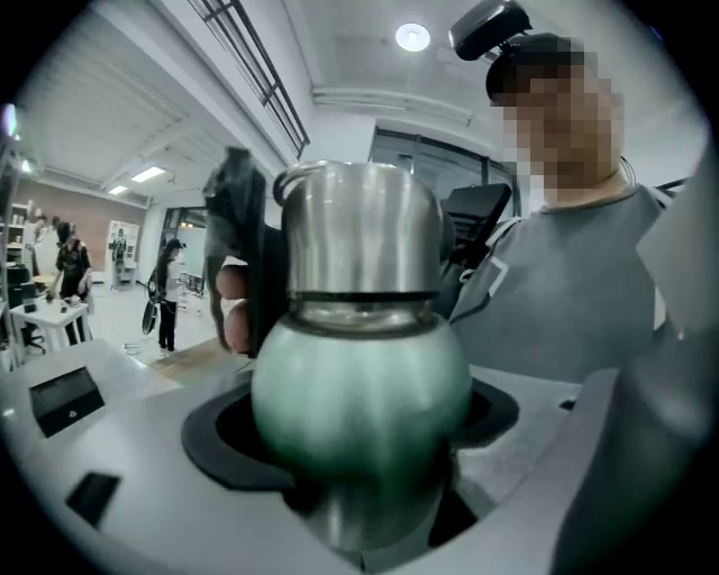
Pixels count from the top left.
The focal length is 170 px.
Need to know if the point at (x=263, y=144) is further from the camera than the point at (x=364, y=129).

No.

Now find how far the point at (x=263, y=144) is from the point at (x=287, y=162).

50 cm.

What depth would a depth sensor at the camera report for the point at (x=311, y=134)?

274 cm.

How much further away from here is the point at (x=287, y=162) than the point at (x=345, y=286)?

191 cm.

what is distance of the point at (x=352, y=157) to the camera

276 cm.

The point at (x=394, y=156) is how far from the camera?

316 cm.

